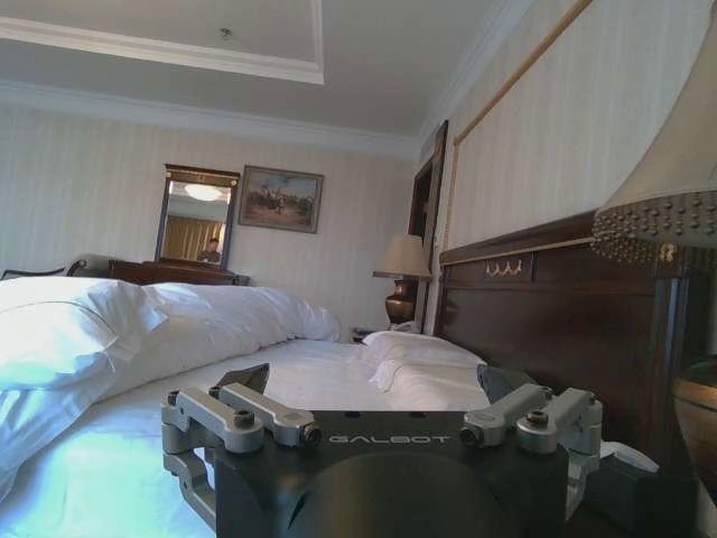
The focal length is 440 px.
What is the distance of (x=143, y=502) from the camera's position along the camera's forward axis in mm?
762

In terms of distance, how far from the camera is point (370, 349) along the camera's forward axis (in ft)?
7.455

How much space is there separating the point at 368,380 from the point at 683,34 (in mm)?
1267

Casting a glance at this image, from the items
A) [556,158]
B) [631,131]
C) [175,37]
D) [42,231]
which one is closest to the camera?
[631,131]

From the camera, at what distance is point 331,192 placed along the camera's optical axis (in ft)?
13.888

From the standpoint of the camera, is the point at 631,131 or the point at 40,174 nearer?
the point at 631,131

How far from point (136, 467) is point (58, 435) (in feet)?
0.542

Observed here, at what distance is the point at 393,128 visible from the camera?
406.2 centimetres

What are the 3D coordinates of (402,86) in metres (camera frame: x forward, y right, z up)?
(3.248, 0.368, 1.379)

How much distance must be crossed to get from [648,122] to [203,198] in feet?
12.478

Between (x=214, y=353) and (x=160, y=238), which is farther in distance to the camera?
(x=160, y=238)

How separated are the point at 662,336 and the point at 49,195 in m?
4.827

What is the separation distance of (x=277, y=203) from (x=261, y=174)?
12.53 inches

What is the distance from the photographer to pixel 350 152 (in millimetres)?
4253

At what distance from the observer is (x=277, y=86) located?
348.0 cm

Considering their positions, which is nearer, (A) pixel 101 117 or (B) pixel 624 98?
(B) pixel 624 98

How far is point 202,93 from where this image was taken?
376.4cm

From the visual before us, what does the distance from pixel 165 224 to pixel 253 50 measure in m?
1.831

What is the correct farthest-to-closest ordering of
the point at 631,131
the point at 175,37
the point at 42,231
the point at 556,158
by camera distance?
the point at 42,231 > the point at 175,37 > the point at 556,158 > the point at 631,131

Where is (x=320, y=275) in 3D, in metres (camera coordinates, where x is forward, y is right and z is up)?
(4.201, -0.308, -0.026)

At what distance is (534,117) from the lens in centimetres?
166.6

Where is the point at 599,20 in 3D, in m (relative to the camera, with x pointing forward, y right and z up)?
(1.294, 0.735, 0.750)

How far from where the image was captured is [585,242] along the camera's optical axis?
3.772ft
